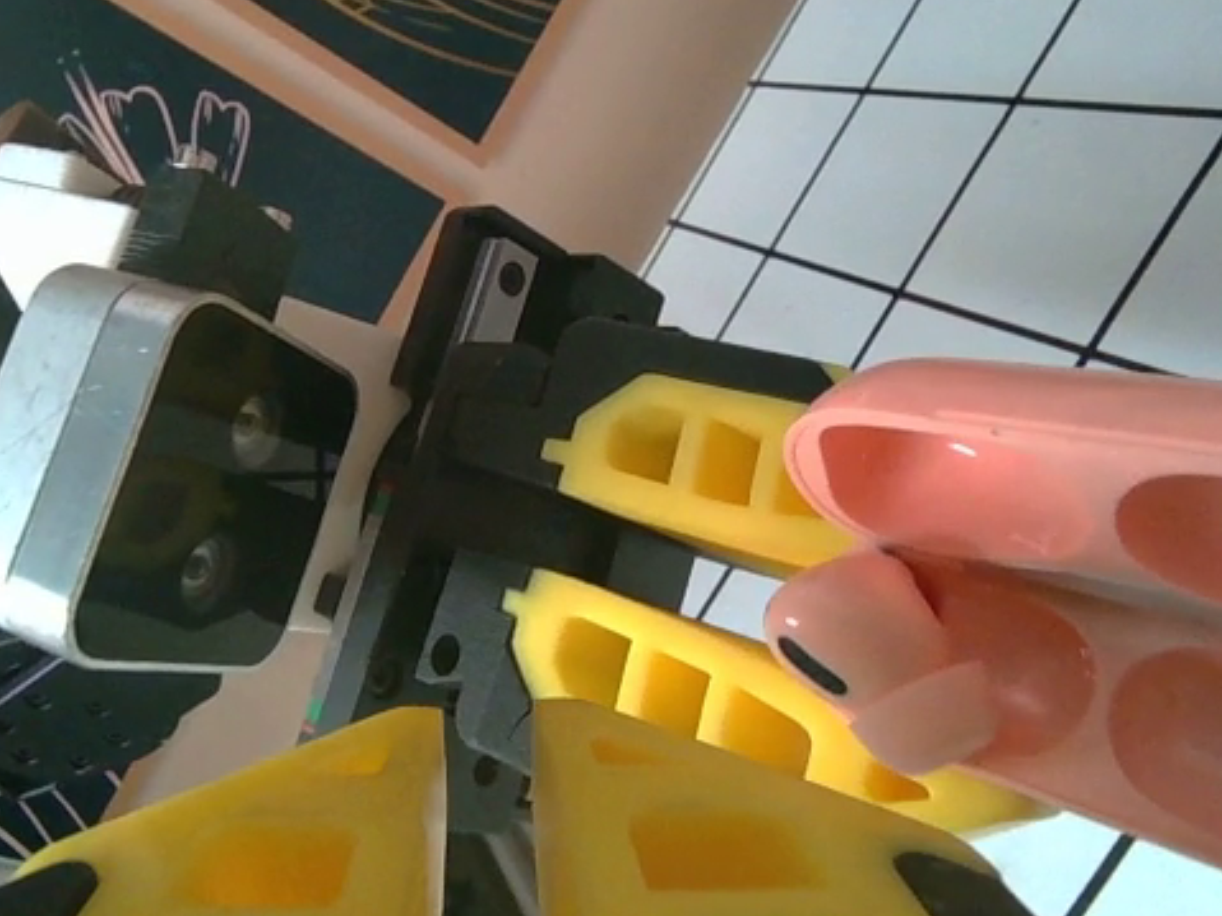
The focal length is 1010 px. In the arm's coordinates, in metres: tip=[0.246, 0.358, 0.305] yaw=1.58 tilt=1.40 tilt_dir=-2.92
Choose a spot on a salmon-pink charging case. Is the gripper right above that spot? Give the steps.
Salmon-pink charging case: pixel (1080, 519)
Spot straight below the gripper: right of the picture
Offset right in the picture ≈ 0.049 m (measured parallel to the ground, though from here the point appears left of the landing spot)
Offset up in the picture ≈ 0.009 m
Picture right, in the arm's axes = (cos(yaw), sin(yaw)) = (cos(1.58), sin(1.58)) = (-0.009, 1.000)
Picture up, in the arm's axes = (-sin(yaw), cos(yaw)) = (-1.000, -0.009)
Move = offset right · picture right + offset up · picture up = 0.049 · (-0.009, 1.000) + 0.009 · (-1.000, -0.009) = (-0.009, 0.049) m
Goal = tip + move = (0.246, 0.358) + (-0.009, 0.049) = (0.237, 0.407) m
Distance to move = √((-0.009)² + 0.049²) = 0.050 m
Lined up (within 0.02 m)? 0.050 ≥ 0.02, so no
